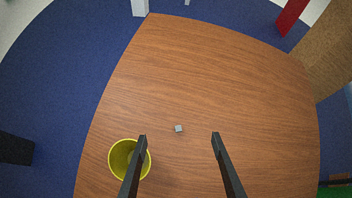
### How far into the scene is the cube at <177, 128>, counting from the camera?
13.7in or so.

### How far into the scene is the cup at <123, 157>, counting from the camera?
11.7in or so.

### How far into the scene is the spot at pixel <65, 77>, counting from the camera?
45.6in or so.

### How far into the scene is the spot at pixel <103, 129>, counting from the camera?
13.5in or so.

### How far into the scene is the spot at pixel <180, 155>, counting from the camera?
13.2in or so.

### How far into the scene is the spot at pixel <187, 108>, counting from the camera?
15.4in or so.

